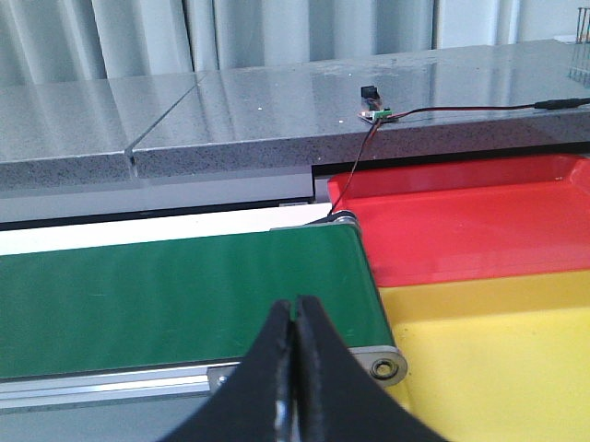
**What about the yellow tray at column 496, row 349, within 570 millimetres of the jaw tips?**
Yes

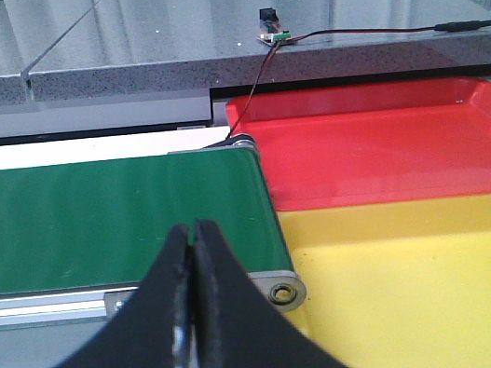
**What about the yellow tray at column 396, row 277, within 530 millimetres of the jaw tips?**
Yes

